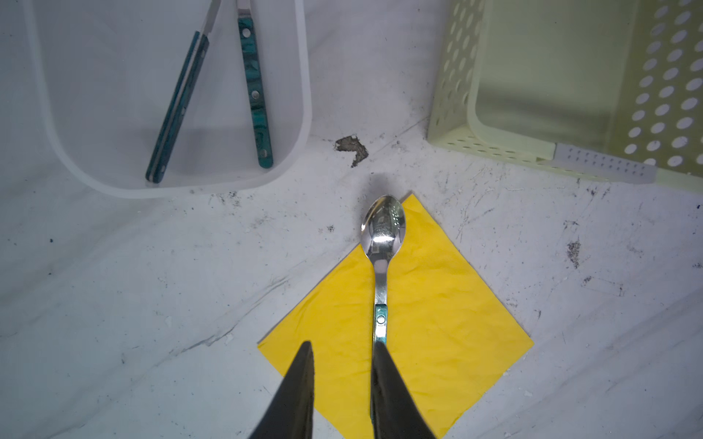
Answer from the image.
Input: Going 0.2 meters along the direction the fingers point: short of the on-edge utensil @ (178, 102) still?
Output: nope
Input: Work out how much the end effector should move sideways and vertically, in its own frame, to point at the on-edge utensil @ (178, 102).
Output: 5.0 inches left, 3.0 inches up
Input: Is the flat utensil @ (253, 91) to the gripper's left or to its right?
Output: left
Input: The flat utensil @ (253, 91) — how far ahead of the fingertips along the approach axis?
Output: 6.7 inches
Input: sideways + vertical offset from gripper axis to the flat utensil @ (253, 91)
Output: 2.9 inches left, 3.2 inches up
